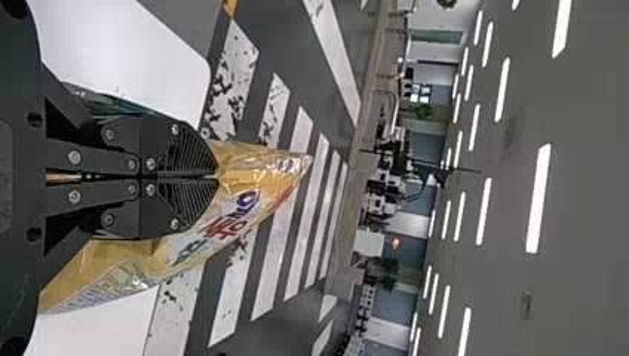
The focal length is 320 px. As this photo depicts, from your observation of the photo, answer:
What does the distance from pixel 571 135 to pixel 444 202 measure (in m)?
8.54

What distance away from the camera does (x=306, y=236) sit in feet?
14.77

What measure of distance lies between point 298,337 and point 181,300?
368.2 cm

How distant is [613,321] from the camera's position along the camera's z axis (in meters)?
2.18

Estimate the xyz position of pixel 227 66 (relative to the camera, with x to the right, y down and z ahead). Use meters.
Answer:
(-0.556, -0.708, 2.053)

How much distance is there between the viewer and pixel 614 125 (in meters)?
2.58

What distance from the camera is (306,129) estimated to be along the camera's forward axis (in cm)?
371.9

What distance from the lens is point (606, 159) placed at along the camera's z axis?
2598 mm

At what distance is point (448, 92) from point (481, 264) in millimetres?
10463

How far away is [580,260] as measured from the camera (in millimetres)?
2667

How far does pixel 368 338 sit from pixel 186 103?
15260 millimetres

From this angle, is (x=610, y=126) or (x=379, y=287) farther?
(x=379, y=287)

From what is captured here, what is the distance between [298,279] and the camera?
455.7 cm

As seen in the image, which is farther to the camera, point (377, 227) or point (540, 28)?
point (377, 227)

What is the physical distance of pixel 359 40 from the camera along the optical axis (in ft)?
18.10

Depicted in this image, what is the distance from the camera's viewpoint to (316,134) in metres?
4.12

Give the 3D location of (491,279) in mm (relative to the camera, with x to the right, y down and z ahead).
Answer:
(2674, 1560, 4826)

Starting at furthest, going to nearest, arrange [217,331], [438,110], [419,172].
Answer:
[438,110]
[419,172]
[217,331]

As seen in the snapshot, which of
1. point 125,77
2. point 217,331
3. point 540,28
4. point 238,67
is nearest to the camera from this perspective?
point 125,77

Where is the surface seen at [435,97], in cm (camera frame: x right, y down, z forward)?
(534.4, -352.1, 1420.9)

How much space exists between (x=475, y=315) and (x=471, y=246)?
5.320 feet

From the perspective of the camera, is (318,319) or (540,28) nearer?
(540,28)

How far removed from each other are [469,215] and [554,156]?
3.86 metres
